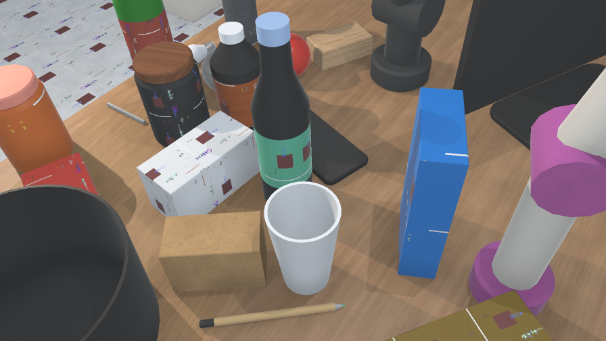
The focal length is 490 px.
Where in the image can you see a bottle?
(235,72)

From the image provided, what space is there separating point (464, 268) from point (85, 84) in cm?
163.4

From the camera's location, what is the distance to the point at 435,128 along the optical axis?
41.5 centimetres

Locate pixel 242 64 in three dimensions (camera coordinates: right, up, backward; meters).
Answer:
(-0.073, 0.128, -0.597)

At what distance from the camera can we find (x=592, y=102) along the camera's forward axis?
0.318 meters

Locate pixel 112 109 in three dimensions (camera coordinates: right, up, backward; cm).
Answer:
(-27.8, 8.8, -72.1)

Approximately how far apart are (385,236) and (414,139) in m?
0.138

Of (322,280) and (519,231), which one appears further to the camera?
(322,280)

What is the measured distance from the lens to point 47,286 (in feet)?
1.705

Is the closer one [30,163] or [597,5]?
[597,5]

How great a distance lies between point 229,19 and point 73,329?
0.507 m

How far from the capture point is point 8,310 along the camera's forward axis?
19.78 inches

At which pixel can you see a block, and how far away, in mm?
(339, 45), 752 mm

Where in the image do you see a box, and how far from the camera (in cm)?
(214, 251), 46.7 cm

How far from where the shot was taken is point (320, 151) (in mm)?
636

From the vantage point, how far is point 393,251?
1.765 feet

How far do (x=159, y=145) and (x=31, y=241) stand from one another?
208mm

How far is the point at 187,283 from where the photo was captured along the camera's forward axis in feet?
1.646

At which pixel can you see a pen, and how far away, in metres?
(269,314), 0.484 metres

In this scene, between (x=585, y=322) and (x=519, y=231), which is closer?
(x=519, y=231)

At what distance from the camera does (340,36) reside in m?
0.769
